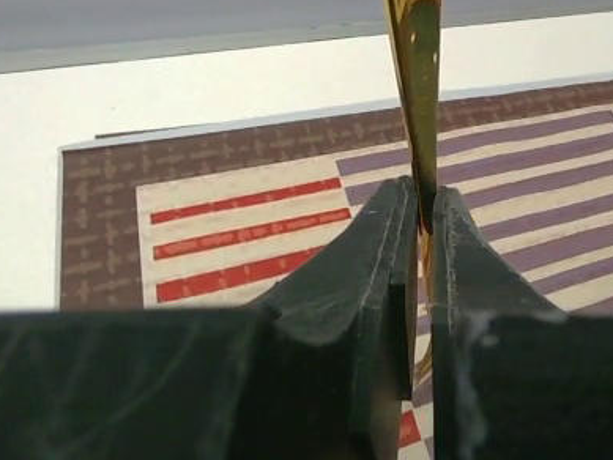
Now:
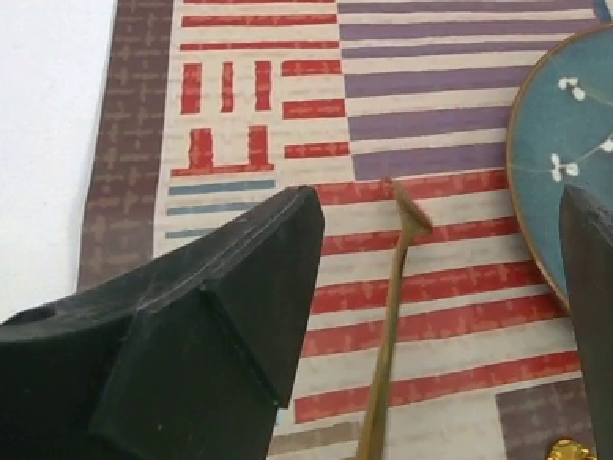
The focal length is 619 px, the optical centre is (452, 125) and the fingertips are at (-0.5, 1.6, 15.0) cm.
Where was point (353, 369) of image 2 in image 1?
out of view
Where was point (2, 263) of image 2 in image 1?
out of view
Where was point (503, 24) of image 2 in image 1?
[573, 239]
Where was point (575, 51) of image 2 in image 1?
out of view
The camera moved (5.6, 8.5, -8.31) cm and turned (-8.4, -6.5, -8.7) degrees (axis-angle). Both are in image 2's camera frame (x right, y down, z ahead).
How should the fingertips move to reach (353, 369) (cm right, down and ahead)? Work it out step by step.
In image 1: out of view, so can't triangulate
Estimated depth ~ 25.8 cm
Right of the camera = (x - centre x) * depth / focal length = (353 - 452) * 25.8 / 619 = -4.1 cm
Down from the camera = (y - centre y) * depth / focal length = (369 - 125) * 25.8 / 619 = 10.2 cm
Offset = (right, down, depth) - fingertips = (-4.1, 10.2, 25.8) - (-0.5, 1.6, 15.0) = (-3.6, 8.6, 10.8) cm
Between the fingers? no
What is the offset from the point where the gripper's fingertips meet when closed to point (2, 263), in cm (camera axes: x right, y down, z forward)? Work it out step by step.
In image 1: out of view, so can't triangulate
Estimated depth ~ 25.3 cm
Right of the camera ~ -18.7 cm
Down from the camera ~ 5.7 cm
Offset = (right, down, depth) - fingertips = (-18.7, 5.7, 25.3) - (-0.5, 1.6, 15.0) = (-18.2, 4.1, 10.3) cm
Between the fingers? no
